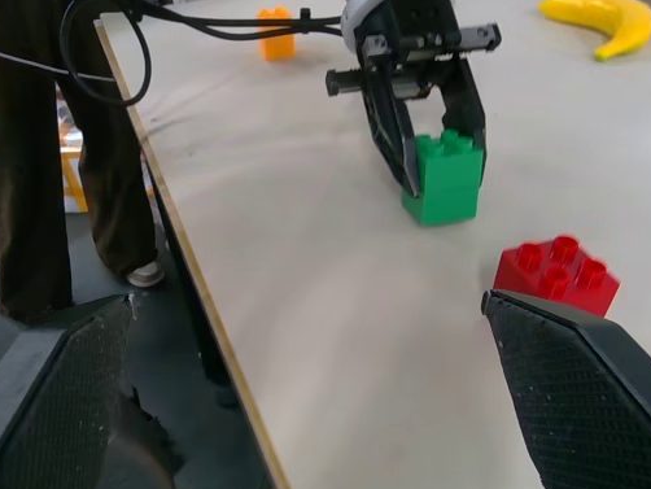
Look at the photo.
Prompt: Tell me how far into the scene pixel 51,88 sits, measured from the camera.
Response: Roughly 37.7 in from the viewpoint.

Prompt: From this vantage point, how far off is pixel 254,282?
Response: 10.1 in from the camera.

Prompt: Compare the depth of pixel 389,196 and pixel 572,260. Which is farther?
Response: Pixel 389,196 is the more distant one.

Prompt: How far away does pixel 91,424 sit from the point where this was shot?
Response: Close to 3.0 in.

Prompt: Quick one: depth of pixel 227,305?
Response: Approximately 9.6 in.

